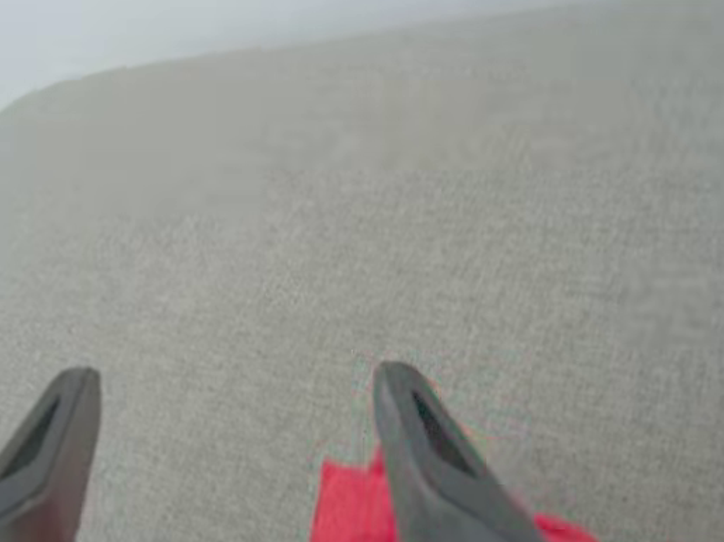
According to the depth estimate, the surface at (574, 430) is 0.20 m from the camera.
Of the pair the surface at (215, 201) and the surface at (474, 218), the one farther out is the surface at (215, 201).
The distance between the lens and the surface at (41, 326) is 0.32 m.
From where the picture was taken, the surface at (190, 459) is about 0.24 m away.
